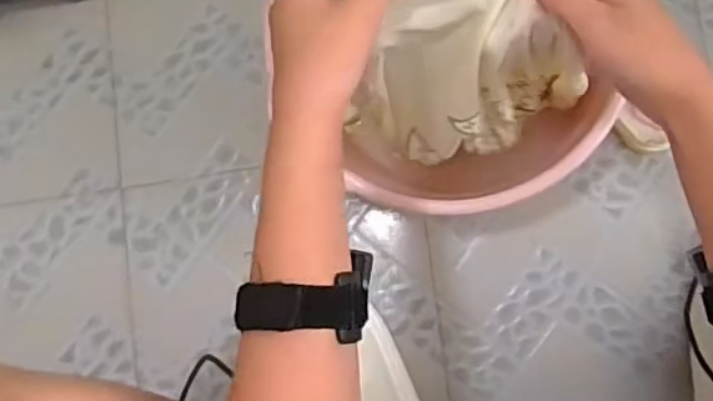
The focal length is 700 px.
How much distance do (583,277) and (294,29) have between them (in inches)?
16.33

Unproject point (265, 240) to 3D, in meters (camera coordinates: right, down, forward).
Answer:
(-0.044, 0.019, 0.357)

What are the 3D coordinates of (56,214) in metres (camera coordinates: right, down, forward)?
(-0.295, 0.012, 0.741)

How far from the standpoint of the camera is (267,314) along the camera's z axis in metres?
0.341

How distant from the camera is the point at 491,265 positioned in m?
0.676

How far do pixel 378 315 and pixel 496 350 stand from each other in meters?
0.118

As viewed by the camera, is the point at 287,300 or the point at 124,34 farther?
the point at 124,34

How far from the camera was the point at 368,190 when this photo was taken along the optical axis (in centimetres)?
58.2

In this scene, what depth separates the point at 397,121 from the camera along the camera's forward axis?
530 mm

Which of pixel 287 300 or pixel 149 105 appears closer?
pixel 287 300

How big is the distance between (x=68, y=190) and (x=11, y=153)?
0.073 metres

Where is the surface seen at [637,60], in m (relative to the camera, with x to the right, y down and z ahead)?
(0.154, -0.076, 0.362)

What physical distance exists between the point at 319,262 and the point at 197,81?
17.48 inches

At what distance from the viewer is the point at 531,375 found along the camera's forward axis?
65.8cm

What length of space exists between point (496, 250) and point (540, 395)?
0.466 ft

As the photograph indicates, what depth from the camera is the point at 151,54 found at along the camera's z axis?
2.443 ft

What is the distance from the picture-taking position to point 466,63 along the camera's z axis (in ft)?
1.452

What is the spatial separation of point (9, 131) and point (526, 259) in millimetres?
541

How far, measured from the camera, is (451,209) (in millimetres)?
598

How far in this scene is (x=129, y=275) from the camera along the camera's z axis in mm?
727

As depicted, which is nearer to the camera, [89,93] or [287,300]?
[287,300]
